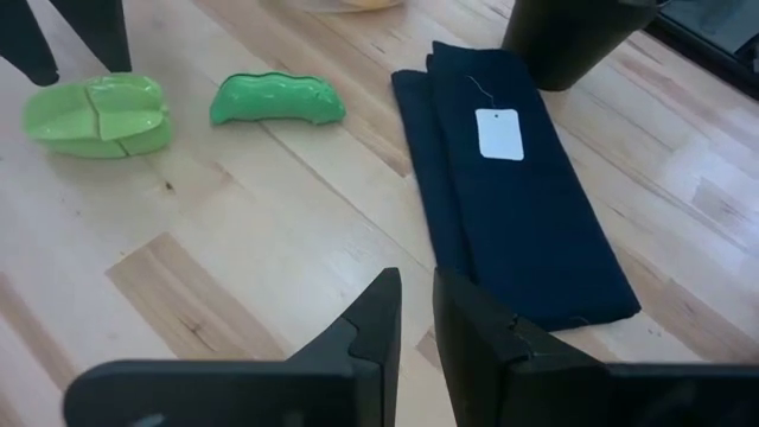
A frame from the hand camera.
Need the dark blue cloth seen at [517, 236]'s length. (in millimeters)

229 mm

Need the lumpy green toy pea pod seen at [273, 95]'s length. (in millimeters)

84 mm

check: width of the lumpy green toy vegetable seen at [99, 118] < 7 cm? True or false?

true

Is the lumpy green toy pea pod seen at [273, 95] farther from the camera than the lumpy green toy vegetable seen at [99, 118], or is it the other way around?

the lumpy green toy pea pod

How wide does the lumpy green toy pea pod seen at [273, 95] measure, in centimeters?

3.1 cm

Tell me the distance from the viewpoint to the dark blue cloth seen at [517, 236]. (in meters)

0.265 m

